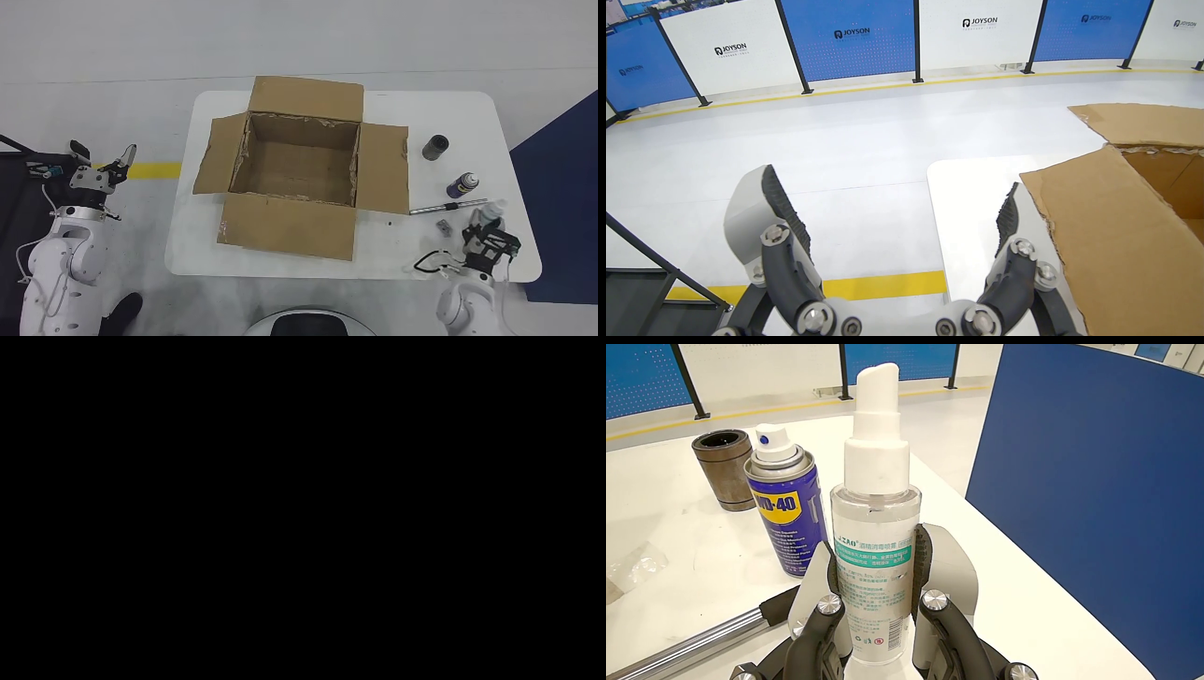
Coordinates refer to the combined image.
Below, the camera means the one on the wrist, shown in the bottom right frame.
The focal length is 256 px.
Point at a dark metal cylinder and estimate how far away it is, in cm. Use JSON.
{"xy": [722, 469], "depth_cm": 24.1}
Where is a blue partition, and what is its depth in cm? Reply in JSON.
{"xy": [1108, 503], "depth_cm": 42.9}
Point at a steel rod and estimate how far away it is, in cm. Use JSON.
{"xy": [684, 652], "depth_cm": 15.6}
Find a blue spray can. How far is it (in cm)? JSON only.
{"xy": [783, 503], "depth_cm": 16.3}
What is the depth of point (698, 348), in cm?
186.5
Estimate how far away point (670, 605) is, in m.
0.19
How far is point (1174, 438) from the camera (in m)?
0.32
